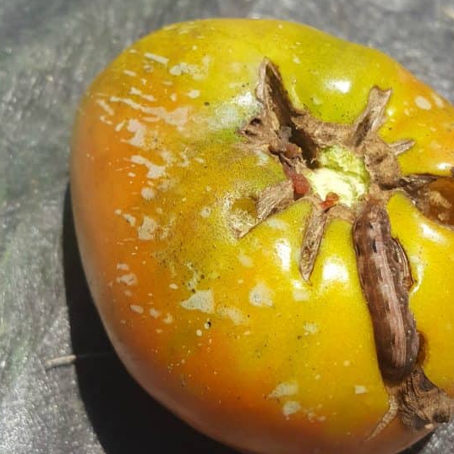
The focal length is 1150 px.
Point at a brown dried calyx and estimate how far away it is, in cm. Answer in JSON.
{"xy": [367, 221], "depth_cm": 17.7}
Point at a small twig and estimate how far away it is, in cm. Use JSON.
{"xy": [71, 359], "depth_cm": 20.8}
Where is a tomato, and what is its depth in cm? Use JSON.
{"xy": [297, 239], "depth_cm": 17.3}
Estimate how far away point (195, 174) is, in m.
0.18
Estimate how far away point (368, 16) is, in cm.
25.8
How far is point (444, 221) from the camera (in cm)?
18.4
